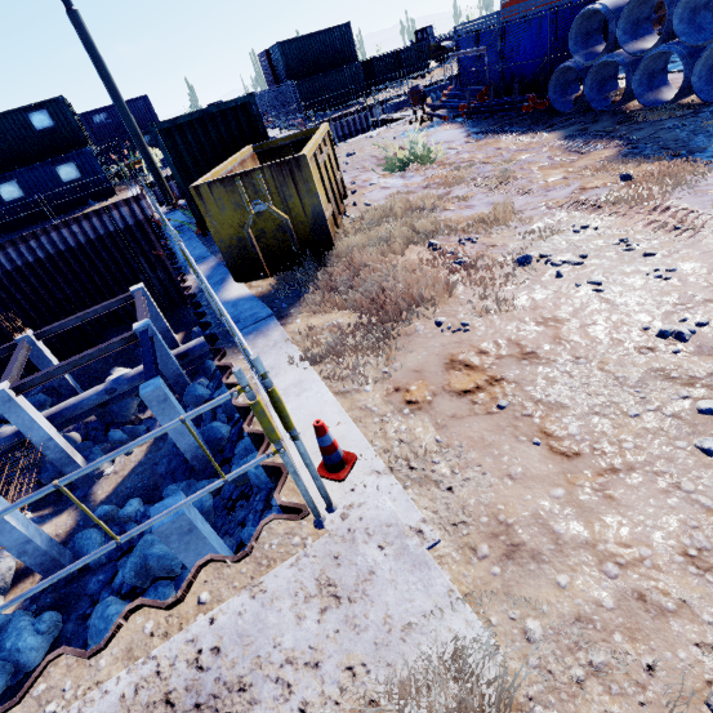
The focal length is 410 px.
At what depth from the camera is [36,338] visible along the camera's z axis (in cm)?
1874

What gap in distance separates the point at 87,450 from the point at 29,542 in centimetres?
705

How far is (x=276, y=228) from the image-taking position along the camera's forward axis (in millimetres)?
6556

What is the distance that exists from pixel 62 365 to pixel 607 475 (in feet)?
57.2

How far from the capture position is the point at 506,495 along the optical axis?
2.70 meters

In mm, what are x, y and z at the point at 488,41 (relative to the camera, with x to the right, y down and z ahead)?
(4671, -11149, 14300)

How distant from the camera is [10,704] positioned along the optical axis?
2554 mm

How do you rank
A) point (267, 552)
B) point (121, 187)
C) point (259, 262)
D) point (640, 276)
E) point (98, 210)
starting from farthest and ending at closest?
point (121, 187) > point (98, 210) > point (259, 262) > point (640, 276) > point (267, 552)

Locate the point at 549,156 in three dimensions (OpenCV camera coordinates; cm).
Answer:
(425, -438, 886)

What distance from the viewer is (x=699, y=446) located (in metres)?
2.60

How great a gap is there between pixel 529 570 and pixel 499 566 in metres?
0.16

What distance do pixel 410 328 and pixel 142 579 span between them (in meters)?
11.0

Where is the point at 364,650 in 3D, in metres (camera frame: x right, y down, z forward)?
(0.04, 1.57, 2.24)

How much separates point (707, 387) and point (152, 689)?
4.10 metres

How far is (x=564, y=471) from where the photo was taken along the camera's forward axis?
2.73m

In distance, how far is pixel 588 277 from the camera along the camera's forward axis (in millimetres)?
4489

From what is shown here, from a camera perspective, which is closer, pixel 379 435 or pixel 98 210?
pixel 379 435

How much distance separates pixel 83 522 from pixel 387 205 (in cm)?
1510

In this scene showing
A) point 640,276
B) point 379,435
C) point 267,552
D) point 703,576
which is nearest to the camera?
point 703,576

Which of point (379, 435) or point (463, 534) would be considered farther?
point (379, 435)

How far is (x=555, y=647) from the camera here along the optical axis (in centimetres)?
199

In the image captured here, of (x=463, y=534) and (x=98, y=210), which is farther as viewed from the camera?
(x=98, y=210)

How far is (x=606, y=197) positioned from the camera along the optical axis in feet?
19.5
